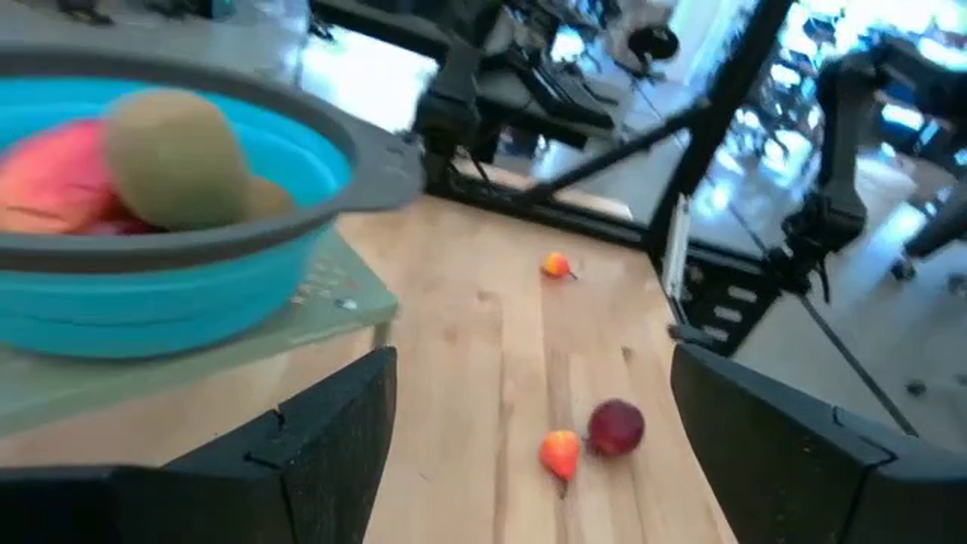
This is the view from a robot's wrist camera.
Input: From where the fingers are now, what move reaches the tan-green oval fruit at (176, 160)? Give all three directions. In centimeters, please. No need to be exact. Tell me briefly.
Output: Should be 12cm left, 3cm up and 8cm forward.
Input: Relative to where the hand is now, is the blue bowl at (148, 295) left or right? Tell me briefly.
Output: For the blue bowl, it's left.
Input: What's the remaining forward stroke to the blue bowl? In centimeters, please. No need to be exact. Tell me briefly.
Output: Around 5cm forward.
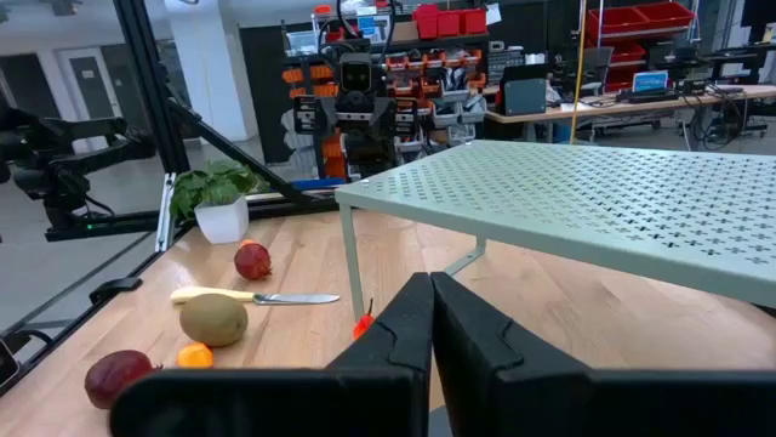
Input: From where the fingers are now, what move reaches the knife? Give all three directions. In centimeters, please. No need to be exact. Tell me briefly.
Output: Should be 14cm left, 20cm down and 32cm forward.
